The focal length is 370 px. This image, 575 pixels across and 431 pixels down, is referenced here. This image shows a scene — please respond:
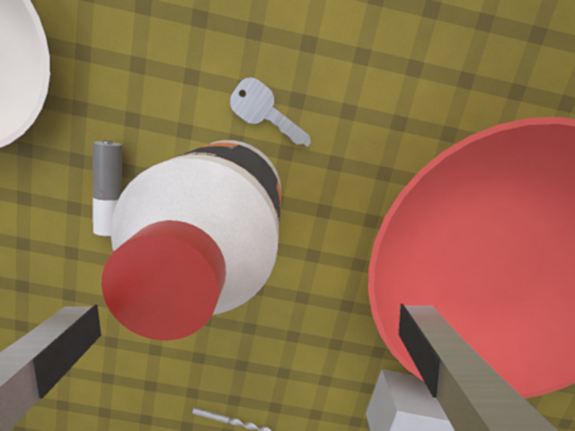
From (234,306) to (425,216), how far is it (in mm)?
126

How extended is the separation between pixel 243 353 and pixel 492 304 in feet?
0.521

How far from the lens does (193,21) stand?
0.186 meters

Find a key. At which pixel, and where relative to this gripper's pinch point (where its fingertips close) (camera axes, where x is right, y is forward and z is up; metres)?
[263,109], offset (-0.003, 0.102, 0.082)

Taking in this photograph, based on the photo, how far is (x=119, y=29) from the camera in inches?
7.37

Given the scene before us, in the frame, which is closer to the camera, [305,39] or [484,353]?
[305,39]

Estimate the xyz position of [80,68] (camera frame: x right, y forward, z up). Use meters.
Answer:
(-0.108, 0.192, 0.077)

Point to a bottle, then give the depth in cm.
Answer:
[192, 240], 9.5 cm

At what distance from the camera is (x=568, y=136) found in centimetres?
17.7

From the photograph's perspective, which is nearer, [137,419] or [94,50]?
[94,50]

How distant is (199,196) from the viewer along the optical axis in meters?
0.112

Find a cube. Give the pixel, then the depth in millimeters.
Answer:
(404, 405), 213 millimeters

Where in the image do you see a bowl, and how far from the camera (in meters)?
[489, 251], 0.216 meters

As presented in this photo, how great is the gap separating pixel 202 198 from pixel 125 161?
116mm

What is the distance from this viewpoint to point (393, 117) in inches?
7.83

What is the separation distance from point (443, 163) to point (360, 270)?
0.079 meters

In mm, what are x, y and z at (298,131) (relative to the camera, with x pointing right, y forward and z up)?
(6, 198, 45)

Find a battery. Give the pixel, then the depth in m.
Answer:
(106, 183), 0.195 m

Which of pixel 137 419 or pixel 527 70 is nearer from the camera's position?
pixel 527 70

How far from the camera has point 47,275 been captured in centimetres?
22.4

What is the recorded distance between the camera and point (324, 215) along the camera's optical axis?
8.42 inches

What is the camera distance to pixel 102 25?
0.613 feet
